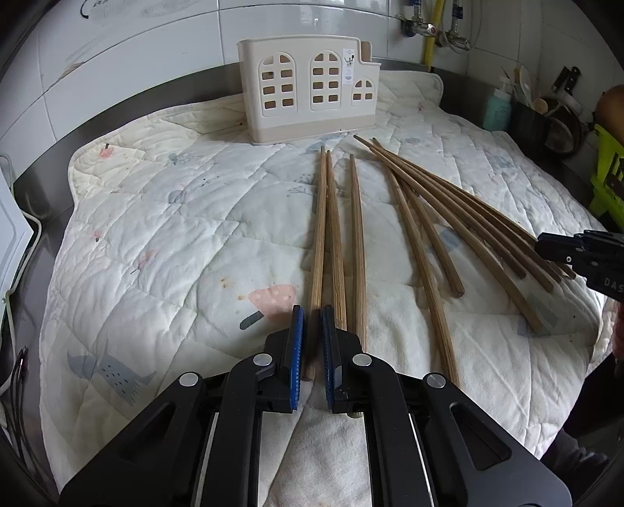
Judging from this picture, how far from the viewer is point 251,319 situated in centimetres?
12.4

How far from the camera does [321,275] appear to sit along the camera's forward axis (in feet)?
0.47

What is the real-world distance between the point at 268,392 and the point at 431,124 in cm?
46.8

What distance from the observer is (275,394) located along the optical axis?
6.6 cm

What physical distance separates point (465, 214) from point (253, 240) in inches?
6.84

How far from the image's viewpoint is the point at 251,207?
191 mm

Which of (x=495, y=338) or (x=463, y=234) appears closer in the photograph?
(x=495, y=338)

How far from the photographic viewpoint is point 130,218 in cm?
19.1

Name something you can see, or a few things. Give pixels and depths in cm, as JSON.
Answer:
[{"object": "quilted mat", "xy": [156, 241], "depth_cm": 16.8}, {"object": "cream utensil holder", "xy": [308, 89], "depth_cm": 24.8}]

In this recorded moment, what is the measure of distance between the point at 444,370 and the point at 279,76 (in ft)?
1.03

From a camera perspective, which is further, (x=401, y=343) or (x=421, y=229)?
(x=421, y=229)

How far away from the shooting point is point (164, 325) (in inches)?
4.69

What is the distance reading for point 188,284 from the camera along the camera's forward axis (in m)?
0.14

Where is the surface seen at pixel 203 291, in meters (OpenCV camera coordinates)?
(-0.069, 0.024, 0.136)

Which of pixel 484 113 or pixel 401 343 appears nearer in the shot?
pixel 401 343

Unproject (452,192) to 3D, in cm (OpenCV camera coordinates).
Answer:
(13.2, -5.7, 19.8)

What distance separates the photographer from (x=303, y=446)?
0.08m

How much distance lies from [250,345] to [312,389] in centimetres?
3.9
